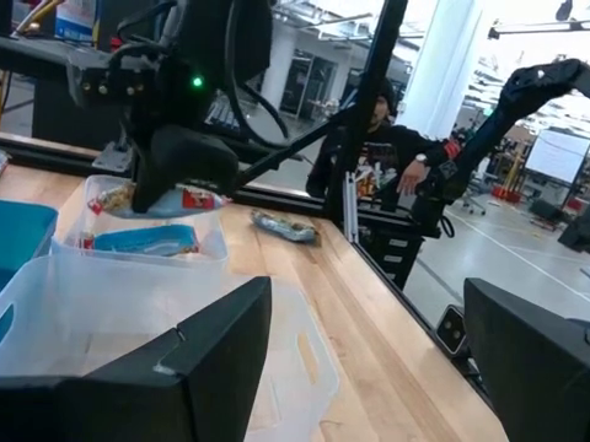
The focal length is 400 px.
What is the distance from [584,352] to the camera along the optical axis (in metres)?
0.06

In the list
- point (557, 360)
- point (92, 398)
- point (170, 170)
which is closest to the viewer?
point (92, 398)

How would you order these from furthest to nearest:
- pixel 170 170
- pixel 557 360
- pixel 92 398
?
pixel 170 170
pixel 557 360
pixel 92 398

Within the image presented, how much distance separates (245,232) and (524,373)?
0.62m

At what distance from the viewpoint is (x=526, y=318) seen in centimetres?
7.4

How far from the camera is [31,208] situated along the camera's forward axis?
398 mm

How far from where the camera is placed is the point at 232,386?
0.08 metres

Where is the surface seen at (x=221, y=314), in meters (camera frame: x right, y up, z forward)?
(-0.014, -0.019, 0.080)

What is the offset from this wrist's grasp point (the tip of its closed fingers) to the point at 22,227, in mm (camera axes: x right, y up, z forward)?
(-280, 14, 295)

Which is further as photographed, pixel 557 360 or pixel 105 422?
pixel 557 360

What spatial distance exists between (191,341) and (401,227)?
2.988ft

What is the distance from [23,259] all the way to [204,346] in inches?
16.99

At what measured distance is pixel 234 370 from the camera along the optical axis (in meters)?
0.08

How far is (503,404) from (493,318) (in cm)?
1.8

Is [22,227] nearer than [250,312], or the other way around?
[250,312]

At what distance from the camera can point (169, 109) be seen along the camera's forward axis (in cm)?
33.7

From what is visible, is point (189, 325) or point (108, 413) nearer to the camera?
point (108, 413)

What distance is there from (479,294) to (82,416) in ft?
0.27

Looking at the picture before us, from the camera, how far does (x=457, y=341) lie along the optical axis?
479 mm

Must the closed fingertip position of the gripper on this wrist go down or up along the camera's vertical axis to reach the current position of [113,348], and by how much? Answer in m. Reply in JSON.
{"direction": "down", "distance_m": 0.089}

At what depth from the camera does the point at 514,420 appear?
7.7cm

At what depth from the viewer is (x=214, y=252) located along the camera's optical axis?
445 mm

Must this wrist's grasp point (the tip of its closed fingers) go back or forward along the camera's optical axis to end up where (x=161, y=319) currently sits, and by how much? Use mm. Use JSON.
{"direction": "forward", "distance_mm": 261}

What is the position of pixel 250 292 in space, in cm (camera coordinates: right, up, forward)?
(-1.0, -1.7, 9.3)

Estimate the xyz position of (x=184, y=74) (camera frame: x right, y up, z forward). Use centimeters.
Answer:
(-8.6, 11.6, 32.3)

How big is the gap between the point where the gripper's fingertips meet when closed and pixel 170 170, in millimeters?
267

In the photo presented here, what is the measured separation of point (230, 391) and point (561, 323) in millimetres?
64
